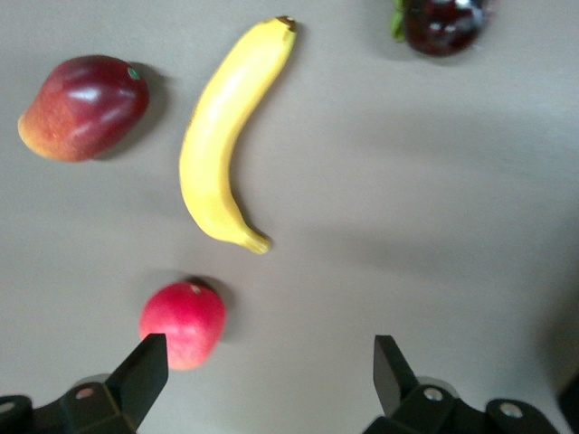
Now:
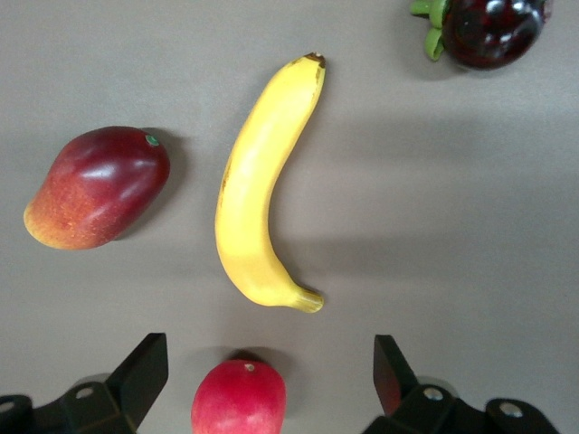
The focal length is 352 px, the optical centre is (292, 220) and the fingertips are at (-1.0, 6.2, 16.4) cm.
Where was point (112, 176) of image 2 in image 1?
[94, 100]
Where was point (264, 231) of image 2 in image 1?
[222, 173]
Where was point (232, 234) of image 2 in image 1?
[193, 170]
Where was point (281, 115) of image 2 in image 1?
[247, 69]
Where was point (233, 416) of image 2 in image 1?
[172, 324]
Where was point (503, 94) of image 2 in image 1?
[455, 83]
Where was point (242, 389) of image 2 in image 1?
[185, 305]
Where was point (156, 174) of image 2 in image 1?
[134, 105]
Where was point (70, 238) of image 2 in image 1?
[54, 149]
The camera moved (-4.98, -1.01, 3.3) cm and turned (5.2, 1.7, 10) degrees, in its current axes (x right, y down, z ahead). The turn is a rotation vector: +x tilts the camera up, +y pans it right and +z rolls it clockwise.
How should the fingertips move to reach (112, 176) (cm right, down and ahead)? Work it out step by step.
Same point in image 1: (94, 100)
Lens distortion: small
With the camera's turn undone = (94, 100) rotated by (-5.2, -1.7, -10) degrees = (69, 169)
Shift in x = 69 - 112 = -43 px
Pixels from centre = 69 - 292 = -223 px
Depth = (focal length * move right - pixels from centre * move ahead) / shift = (352 * (-4.98) - (-223) * 3.3) / (-43) = (-1752.96 - (-735.9)) / (-43) = -1017.06 / (-43) = 23.7 cm
Right of the camera = (x - centre x) * depth / focal length = (112 - 292) * 23.7 / 352 = -12.1 cm
Down from the camera = (y - centre y) * depth / focal length = (176 - 220) * 23.7 / 352 = -3.0 cm
Offset = (right, down, depth) - fingertips = (-12.1, -3.0, 23.7) - (-1.0, 6.2, 16.4) = (-11.1, -9.2, 7.3) cm
Between the fingers? no
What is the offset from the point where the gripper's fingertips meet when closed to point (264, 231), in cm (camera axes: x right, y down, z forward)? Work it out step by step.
Same point in image 1: (222, 173)
Lens distortion: small
With the camera's turn undone = (222, 173) rotated by (-5.2, -1.7, -10) degrees = (207, 219)
Shift in x = 207 - 264 = -57 px
Pixels from centre = 207 - 292 = -85 px
Depth = (focal length * move right - pixels from centre * move ahead) / shift = (352 * (-4.98) - (-85) * 3.3) / (-57) = (-1752.96 - (-280.5)) / (-57) = -1472.46 / (-57) = 25.8 cm
Right of the camera = (x - centre x) * depth / focal length = (264 - 292) * 25.8 / 352 = -2.1 cm
Down from the camera = (y - centre y) * depth / focal length = (231 - 220) * 25.8 / 352 = 0.8 cm
Offset = (right, down, depth) - fingertips = (-2.1, 0.8, 25.8) - (-1.0, 6.2, 16.4) = (-1.1, -5.4, 9.4) cm
Between the fingers? no
